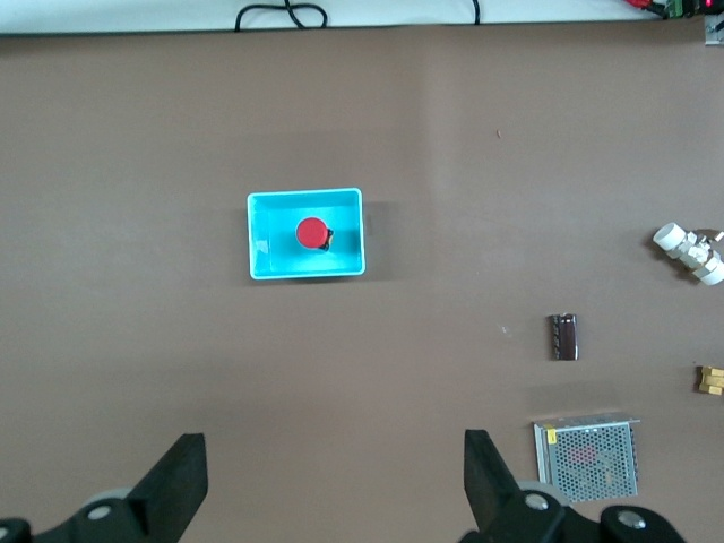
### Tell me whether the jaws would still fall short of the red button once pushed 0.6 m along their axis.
no

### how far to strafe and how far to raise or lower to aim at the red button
0.055 m to the left / 0.083 m up

